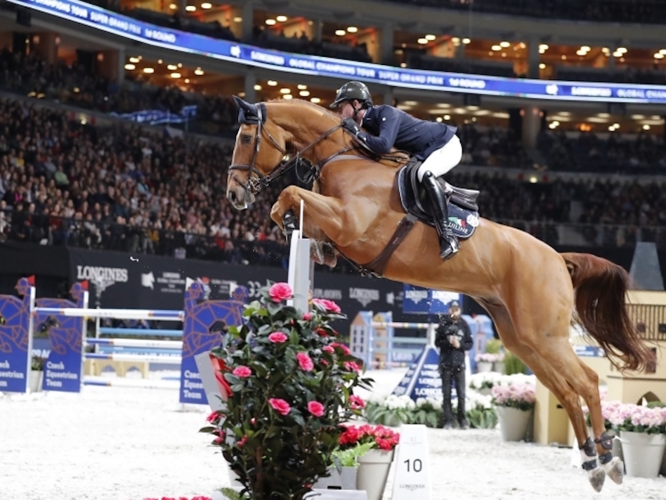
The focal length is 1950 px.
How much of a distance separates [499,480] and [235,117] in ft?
157

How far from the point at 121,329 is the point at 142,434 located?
14.7 metres

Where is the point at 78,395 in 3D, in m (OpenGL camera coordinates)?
(-3.88, -2.22, -29.72)

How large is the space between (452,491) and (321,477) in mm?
5769

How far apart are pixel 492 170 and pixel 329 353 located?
63.2m

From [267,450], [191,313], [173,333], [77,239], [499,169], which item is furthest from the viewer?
[499,169]

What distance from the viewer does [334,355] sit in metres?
9.76

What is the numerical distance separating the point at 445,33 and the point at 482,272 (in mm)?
62567

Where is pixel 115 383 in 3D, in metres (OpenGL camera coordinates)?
(-3.20, -1.96, -28.70)

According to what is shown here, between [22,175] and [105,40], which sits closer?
[22,175]

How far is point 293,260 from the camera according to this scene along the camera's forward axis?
1068 cm

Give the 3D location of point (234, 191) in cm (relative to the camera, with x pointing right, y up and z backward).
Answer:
(-62, 37, -1235)

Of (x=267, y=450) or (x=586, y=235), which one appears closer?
(x=267, y=450)

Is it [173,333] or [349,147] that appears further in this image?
[173,333]

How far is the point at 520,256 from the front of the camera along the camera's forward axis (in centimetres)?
1324

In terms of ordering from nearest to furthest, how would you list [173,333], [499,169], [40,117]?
[173,333], [40,117], [499,169]

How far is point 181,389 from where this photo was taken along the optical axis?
26540mm

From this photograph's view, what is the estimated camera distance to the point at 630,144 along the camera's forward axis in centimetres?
7695

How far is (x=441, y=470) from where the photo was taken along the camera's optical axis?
706 inches

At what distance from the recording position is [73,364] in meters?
28.9

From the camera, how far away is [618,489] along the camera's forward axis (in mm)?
16834

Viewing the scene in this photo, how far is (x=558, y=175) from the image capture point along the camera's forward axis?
72842mm

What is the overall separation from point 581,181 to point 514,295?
60.0 metres
